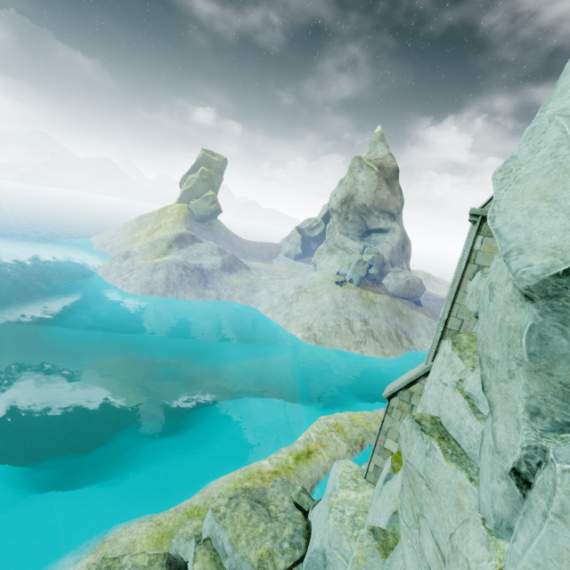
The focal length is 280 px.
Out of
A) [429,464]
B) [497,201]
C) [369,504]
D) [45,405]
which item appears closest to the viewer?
[497,201]

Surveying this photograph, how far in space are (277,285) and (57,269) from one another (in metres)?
43.2

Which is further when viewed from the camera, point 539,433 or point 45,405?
point 45,405

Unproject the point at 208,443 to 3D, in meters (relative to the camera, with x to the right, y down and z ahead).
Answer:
(-5.14, 10.68, 19.25)

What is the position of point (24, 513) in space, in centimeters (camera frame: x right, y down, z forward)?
(-1163, 1020, 1273)

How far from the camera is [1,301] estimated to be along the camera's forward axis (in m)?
39.8

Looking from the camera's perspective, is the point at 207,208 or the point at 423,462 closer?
the point at 423,462

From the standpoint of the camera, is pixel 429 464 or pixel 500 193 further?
pixel 429 464

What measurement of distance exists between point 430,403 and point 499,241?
4187 mm

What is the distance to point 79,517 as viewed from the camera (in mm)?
12961

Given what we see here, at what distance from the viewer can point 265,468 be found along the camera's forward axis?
1642cm

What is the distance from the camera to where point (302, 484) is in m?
16.0

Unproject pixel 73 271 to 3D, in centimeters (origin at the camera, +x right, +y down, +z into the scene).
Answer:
(-4045, -264, 5450)

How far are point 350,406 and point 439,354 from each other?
2395cm

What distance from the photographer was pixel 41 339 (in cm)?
3288

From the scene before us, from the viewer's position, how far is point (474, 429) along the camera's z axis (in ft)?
9.61

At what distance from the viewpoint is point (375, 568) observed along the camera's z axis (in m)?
5.66

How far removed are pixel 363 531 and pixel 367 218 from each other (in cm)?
5022

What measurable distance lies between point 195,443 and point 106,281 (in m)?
32.8

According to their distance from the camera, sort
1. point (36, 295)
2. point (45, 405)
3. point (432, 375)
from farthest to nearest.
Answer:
point (36, 295)
point (45, 405)
point (432, 375)

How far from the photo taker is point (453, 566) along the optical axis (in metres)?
2.08

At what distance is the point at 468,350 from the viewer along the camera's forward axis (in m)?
4.74

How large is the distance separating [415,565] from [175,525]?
13531 millimetres
